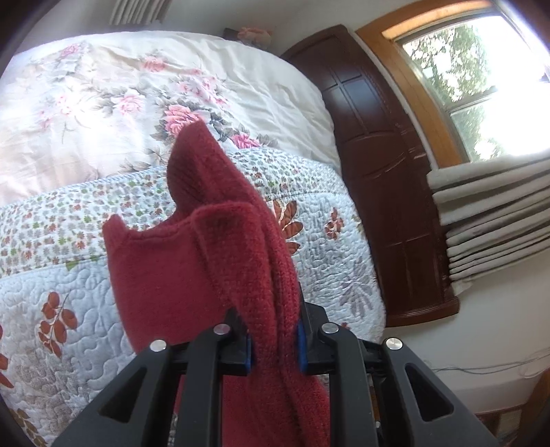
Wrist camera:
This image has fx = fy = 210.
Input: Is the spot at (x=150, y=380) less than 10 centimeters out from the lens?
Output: Yes
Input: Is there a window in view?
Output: Yes, at the upper right.
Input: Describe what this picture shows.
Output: A black gripper is over a rumpled dark red cloth on a bed with flower- and leaf-patterned covers, with a dark wooden headboard and a bright window beyond.
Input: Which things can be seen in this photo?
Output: A dark red cloth, a bed with floral covers, a dark wooden headboard, a window with a folded shade, a pale wall and black gripper fingers.
